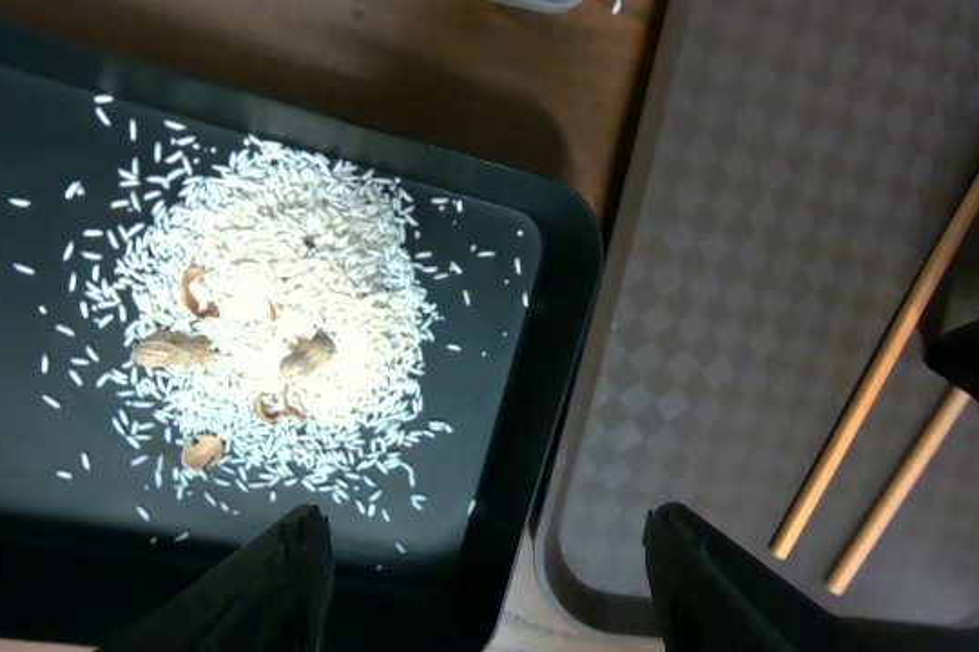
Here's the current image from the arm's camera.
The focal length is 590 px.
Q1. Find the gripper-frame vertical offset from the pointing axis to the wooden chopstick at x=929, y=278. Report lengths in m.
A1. Down by 0.025 m

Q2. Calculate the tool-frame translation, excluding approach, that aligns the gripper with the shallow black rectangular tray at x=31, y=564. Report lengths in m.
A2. Left by 0.166 m, down by 0.100 m

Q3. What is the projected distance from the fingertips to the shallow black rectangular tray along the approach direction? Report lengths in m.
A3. About 0.082 m

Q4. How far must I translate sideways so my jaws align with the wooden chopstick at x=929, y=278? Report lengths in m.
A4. Right by 0.204 m

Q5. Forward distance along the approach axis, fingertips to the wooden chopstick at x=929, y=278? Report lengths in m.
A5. About 0.180 m

